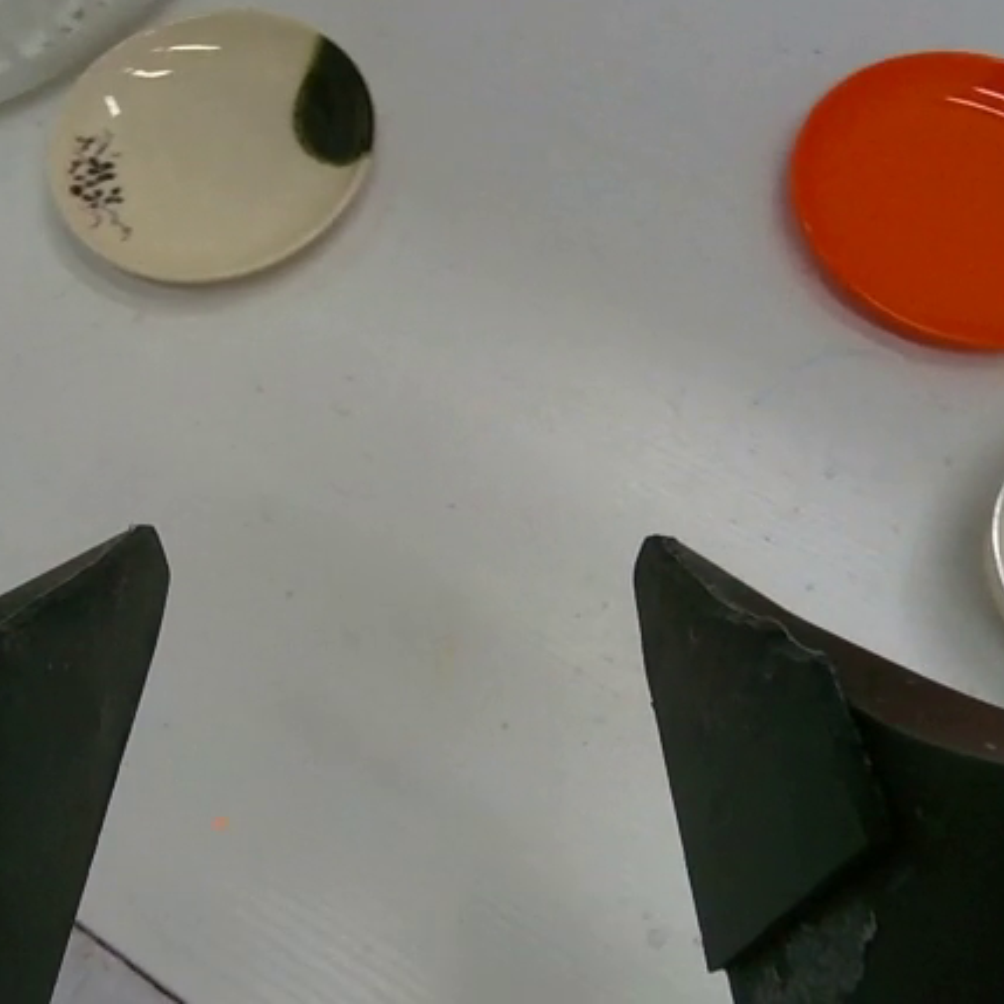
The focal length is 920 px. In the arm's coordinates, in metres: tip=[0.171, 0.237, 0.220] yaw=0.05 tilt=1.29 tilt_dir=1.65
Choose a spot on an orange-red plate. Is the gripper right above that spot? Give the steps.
Orange-red plate: at (979, 207)
Where the gripper would land: (457, 720)
Error right in the picture ≈ 0.228 m
Error up in the picture ≈ 0.215 m
Picture right, in the arm's axes = (cos(yaw), sin(yaw)) = (cos(0.05), sin(0.05)) = (0.999, 0.050)
Picture up, in the arm's axes = (-sin(yaw), cos(yaw)) = (-0.050, 0.999)
Move = error right · picture right + error up · picture up = 0.228 · (0.999, 0.050) + 0.215 · (-0.050, 0.999) = (0.217, 0.226) m
Target = tip + move = (0.171, 0.237) + (0.217, 0.226) = (0.388, 0.463) m
Distance to move = √(0.217² + 0.226²) = 0.313 m
Lined up (within 0.02 m)? 0.313 ≥ 0.02, so no
